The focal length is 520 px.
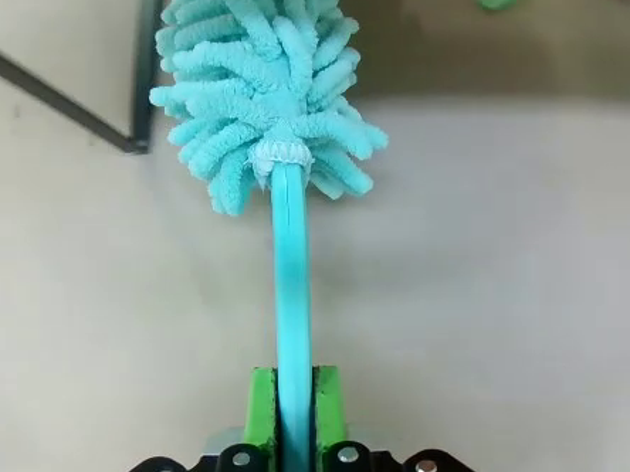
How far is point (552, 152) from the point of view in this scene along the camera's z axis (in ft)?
0.708

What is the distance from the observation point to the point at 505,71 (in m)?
0.224

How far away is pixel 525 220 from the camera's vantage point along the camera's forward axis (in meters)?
0.215

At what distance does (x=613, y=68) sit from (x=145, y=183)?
241mm

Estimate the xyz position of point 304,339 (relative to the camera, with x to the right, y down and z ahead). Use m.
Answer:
(-0.002, 0.027, 0.133)

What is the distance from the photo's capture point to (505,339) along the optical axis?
211 mm

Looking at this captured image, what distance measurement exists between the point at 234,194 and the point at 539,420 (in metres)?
0.162

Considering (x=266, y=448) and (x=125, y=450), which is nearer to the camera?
(x=266, y=448)

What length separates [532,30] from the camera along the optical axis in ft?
0.732

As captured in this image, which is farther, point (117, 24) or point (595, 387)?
point (117, 24)

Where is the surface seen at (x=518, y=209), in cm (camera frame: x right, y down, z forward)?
(9.0, -1.2, 21.6)

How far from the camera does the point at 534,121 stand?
0.718 ft

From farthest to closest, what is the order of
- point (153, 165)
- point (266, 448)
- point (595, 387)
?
point (153, 165), point (595, 387), point (266, 448)

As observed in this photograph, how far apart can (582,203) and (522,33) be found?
0.085 m

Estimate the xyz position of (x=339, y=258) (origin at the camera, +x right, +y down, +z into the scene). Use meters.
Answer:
(0.011, 0.010, 0.229)

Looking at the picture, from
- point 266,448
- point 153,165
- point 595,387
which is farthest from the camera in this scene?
point 153,165

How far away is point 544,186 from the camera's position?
215mm

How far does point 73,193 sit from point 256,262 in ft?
0.373

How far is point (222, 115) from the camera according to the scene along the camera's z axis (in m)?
0.146

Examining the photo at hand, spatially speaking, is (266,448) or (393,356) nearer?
(266,448)

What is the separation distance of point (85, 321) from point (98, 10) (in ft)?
0.607

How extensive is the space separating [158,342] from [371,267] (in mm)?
109

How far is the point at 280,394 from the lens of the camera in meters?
0.129
